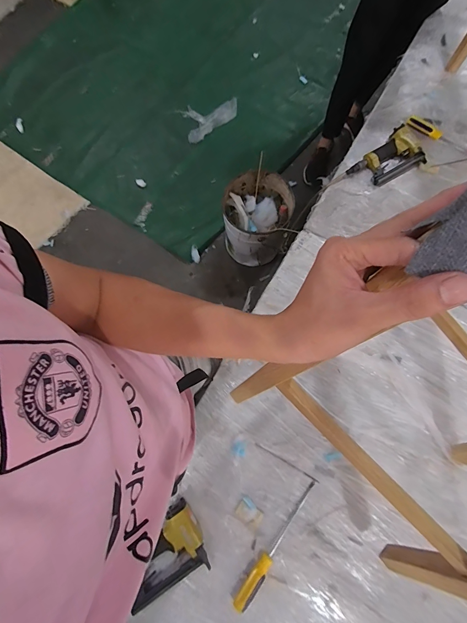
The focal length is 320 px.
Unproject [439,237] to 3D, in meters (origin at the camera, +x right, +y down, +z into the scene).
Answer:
(0.116, -0.042, 0.180)

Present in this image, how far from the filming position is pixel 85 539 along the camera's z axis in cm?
21.0

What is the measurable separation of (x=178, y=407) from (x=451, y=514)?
27.77 inches

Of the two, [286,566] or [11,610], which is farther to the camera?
[286,566]

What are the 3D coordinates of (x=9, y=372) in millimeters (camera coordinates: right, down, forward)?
(-124, 33, 178)

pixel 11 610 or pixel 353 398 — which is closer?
pixel 11 610

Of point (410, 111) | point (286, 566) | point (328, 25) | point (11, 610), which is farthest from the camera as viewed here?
point (328, 25)

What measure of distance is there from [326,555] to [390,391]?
1.292 feet

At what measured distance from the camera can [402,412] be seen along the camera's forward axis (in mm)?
789

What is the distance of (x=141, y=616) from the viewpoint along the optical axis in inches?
27.35

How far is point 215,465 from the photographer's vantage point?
2.516 feet

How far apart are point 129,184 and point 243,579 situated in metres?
1.753

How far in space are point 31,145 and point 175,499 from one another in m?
1.892

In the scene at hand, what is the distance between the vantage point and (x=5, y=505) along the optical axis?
0.169m

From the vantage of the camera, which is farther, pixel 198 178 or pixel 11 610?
pixel 198 178

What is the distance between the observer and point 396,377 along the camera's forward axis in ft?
2.637

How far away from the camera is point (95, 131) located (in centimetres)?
174.0

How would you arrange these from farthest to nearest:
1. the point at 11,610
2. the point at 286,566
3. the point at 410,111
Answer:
the point at 410,111 → the point at 286,566 → the point at 11,610

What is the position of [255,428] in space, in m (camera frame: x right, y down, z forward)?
(0.053, 0.282, 0.786)

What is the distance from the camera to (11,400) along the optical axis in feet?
0.577

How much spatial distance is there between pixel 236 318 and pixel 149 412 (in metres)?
0.192

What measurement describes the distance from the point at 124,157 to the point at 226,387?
151.1 centimetres

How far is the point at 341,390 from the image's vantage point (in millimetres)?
808
